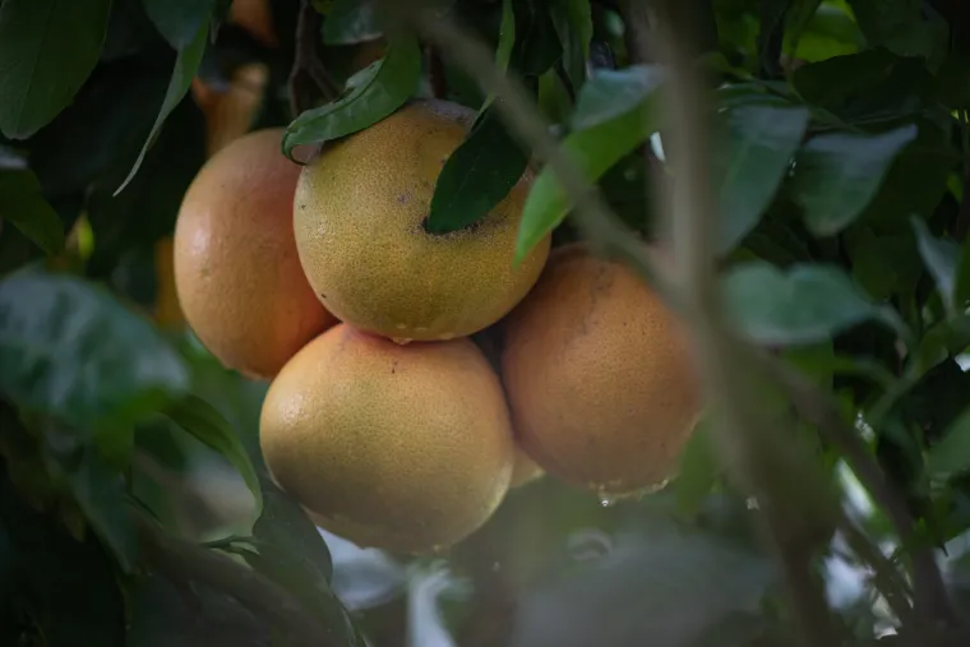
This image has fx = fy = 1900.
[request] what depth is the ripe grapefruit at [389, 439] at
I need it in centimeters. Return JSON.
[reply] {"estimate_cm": 84.0}
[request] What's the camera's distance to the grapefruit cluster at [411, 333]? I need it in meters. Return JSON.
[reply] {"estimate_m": 0.836}
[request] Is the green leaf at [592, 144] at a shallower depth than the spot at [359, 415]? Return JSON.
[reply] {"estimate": true}
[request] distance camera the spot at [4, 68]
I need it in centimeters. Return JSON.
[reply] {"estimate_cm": 82.8}
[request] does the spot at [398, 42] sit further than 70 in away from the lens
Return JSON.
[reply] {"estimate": false}
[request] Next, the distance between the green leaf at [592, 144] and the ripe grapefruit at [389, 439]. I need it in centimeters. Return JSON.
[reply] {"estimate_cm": 21.2}
